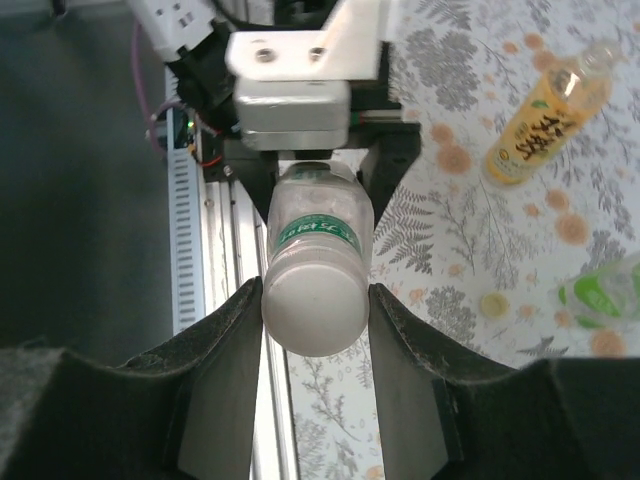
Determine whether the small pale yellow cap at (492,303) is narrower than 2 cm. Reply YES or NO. NO.
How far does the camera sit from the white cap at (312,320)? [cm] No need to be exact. Estimated at 14 cm.
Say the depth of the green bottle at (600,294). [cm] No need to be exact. Approximately 38 cm.
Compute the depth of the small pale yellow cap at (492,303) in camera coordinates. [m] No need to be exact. Around 0.47 m.
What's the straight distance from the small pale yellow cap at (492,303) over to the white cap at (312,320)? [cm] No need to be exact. ~40 cm
